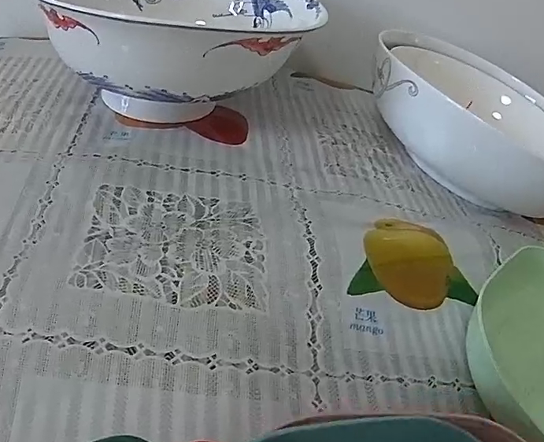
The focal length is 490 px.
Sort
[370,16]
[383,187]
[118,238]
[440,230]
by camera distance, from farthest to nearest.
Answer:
[370,16] → [383,187] → [440,230] → [118,238]

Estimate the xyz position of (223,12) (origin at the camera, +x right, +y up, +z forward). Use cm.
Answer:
(-3.3, 16.1, 34.4)

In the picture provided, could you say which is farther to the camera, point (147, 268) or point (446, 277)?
point (446, 277)

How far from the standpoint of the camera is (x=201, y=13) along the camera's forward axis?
346 mm

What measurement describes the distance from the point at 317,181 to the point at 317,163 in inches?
0.83

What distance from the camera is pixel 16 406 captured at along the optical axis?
0.14 metres

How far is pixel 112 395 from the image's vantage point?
149mm

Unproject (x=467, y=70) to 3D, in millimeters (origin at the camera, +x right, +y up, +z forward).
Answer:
(173, 144, 399)

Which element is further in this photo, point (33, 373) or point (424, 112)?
point (424, 112)

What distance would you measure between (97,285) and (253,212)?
3.47 inches

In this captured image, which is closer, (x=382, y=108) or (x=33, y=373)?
(x=33, y=373)

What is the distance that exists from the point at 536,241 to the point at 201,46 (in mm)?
251

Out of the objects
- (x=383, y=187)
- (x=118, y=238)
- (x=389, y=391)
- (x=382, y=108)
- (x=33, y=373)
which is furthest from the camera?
(x=382, y=108)

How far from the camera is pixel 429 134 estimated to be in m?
0.28

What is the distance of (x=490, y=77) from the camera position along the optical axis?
399mm

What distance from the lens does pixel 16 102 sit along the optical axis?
0.900 feet

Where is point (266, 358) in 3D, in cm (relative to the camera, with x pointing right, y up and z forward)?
(-0.2, -5.2, 17.9)

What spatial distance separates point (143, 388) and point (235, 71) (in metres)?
0.17

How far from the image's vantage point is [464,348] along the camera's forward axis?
214mm

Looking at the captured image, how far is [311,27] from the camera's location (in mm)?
248

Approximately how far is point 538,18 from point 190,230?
1.348 ft

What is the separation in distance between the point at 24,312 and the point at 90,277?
3.1 cm

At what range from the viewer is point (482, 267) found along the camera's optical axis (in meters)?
0.26
